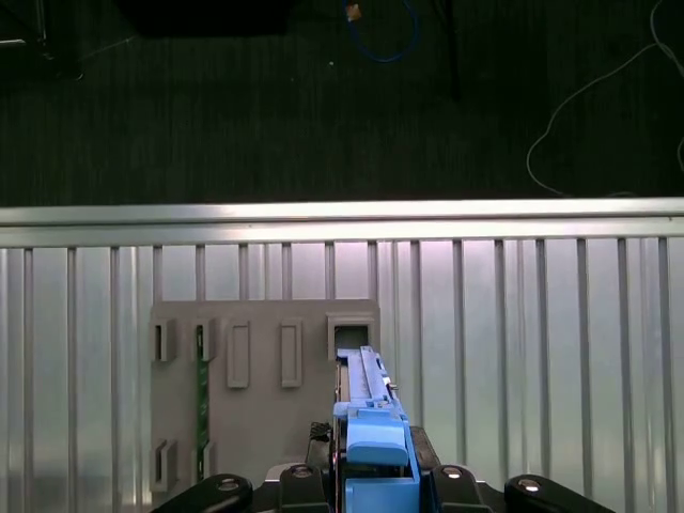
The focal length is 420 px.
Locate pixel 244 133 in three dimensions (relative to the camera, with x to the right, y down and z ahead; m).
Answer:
(-0.275, -0.361, 1.183)

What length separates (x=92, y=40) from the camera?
1171 millimetres

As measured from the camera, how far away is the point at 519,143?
4.010 ft

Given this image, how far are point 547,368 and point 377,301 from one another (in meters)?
0.173

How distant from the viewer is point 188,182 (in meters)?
1.176

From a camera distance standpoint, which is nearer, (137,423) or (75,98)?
(137,423)

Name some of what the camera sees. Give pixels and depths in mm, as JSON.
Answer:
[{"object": "disk", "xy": [369, 397], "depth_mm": 171}, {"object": "grey holder block", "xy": [258, 374], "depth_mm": 375}]

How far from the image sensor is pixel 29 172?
1.166 m

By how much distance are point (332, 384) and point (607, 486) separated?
0.281m

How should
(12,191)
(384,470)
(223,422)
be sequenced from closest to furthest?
(384,470) < (223,422) < (12,191)

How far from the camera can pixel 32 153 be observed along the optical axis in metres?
1.167

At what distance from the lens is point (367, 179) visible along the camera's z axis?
3.922 feet

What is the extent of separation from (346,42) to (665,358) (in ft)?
3.657

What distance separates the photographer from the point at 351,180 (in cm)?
119.3

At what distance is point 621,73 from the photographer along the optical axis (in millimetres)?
1247

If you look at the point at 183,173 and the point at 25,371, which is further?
the point at 183,173

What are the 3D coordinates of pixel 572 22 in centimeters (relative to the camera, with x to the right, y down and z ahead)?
(68.4, -71.1, 124.3)

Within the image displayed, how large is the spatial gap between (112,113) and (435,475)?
4.395 feet
